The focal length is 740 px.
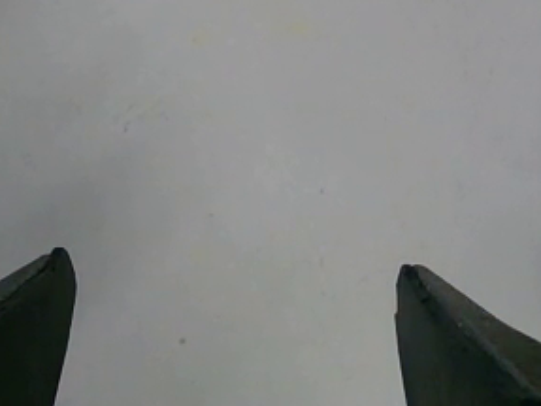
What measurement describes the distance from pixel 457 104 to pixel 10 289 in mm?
450

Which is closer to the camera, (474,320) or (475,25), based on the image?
(474,320)

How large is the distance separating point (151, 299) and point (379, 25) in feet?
0.758

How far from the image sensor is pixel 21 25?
313 millimetres

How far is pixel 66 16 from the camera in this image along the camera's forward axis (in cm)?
32.7

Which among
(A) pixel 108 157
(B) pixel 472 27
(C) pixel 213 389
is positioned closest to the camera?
(A) pixel 108 157

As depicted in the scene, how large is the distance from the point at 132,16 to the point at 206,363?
0.588ft

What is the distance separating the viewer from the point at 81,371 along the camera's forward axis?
33.8 cm

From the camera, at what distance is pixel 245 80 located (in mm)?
397

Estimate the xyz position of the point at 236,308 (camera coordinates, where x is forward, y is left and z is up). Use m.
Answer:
(0.397, 0.018, -0.056)

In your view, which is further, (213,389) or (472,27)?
(472,27)

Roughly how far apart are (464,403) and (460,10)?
46.9 centimetres

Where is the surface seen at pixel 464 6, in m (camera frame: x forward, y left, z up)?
(0.531, -0.140, 0.142)

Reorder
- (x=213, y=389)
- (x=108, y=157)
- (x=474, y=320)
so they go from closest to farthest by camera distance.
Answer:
(x=474, y=320)
(x=108, y=157)
(x=213, y=389)

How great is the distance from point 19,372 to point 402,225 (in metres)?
0.394

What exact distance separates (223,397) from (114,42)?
0.191 m

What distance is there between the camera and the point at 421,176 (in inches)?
19.80

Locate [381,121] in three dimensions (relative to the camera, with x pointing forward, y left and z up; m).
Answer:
(0.474, -0.071, 0.052)

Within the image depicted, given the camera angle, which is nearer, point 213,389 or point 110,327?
point 110,327

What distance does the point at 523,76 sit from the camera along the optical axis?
58.7 cm

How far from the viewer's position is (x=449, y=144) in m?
0.523

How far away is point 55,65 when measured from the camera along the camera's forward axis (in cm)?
32.4

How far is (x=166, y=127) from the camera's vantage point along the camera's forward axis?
36.4cm
